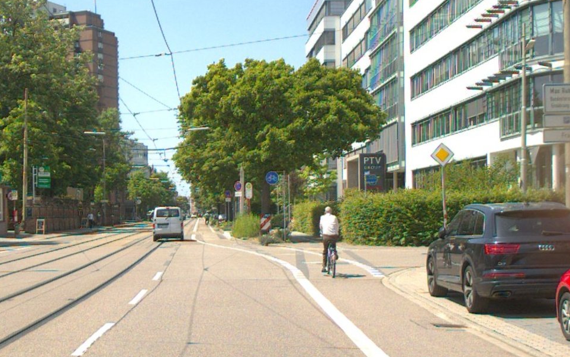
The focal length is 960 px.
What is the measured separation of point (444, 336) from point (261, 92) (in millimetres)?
34762

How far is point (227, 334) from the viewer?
1243 cm

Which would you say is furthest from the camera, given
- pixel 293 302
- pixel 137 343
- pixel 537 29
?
pixel 537 29

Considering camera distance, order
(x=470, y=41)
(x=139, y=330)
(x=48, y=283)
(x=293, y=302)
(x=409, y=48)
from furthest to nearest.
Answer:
(x=409, y=48), (x=470, y=41), (x=48, y=283), (x=293, y=302), (x=139, y=330)

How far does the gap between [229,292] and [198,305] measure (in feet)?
9.74

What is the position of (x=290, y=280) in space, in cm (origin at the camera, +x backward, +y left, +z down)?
(-2198, -12, 222)

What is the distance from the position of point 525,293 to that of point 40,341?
300 inches

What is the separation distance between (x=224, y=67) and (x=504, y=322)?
3702 cm

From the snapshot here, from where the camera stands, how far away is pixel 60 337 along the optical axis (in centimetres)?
1171

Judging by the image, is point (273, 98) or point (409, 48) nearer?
point (273, 98)

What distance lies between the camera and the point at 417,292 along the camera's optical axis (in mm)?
19463

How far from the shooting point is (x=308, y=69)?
160 feet

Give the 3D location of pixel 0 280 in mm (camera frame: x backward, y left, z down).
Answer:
(-21746, 6621, 2266)

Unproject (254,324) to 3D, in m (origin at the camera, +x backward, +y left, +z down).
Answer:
(-13.52, 0.43, 1.97)

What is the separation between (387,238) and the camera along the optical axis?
39026 millimetres

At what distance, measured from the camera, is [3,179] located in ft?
253

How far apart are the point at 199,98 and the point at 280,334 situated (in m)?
39.2

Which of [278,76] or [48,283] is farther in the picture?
[278,76]

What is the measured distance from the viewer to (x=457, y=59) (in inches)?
2244

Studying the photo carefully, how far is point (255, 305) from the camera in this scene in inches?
642

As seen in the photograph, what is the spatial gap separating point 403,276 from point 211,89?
91.4 feet

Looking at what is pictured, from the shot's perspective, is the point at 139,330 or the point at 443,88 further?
the point at 443,88

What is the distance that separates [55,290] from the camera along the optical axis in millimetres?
18988
